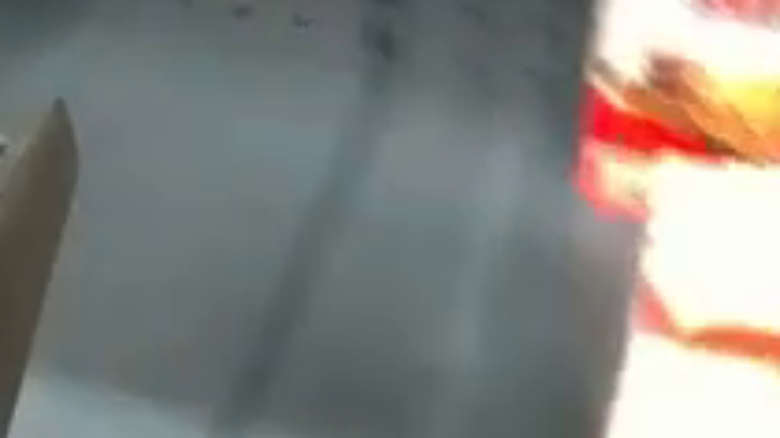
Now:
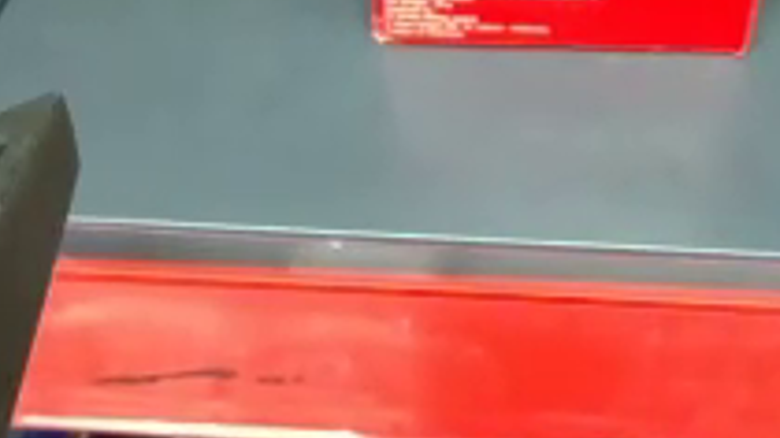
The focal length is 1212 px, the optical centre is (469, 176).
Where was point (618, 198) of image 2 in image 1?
out of view
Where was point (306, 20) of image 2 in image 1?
out of view
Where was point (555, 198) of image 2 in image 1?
out of view
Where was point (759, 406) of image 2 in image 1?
out of view
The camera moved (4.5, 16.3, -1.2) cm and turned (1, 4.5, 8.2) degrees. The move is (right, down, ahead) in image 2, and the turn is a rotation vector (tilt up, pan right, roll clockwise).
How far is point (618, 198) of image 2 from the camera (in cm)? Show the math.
Match in image 1: out of view, so can't triangulate
Depth by eye ≈ 28.6 cm
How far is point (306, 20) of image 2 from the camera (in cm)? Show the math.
Match in image 1: out of view, so can't triangulate
Depth by eye ≈ 33.4 cm
